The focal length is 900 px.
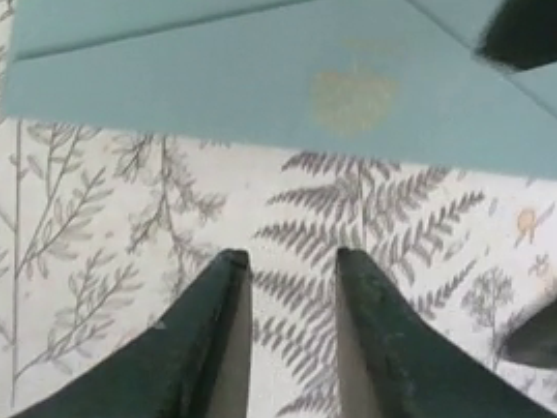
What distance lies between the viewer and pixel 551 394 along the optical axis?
16.09 inches

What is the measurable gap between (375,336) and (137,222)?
0.195 meters

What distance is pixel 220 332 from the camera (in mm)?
114

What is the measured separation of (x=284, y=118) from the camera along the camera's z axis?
0.292 metres

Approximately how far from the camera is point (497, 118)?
32.5 centimetres

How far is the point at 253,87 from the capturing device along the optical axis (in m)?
0.282

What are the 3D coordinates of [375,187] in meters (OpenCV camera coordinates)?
(0.035, -0.008, 0.319)

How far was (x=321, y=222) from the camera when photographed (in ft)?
1.040

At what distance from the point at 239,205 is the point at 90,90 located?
0.067 metres

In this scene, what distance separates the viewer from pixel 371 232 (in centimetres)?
32.8

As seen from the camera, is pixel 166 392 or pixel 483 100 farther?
pixel 483 100

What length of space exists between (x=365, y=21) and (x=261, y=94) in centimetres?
4.1

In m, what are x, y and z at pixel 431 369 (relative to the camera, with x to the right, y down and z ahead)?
(0.016, 0.016, 0.092)

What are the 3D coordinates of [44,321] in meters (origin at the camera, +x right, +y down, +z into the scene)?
(-0.075, 0.036, 0.292)

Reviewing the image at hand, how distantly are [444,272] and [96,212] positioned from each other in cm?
14.1

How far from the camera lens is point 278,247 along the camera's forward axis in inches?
12.40

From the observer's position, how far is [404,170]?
1.054 feet

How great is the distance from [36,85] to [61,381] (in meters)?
0.105

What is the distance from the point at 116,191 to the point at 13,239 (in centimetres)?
3.4
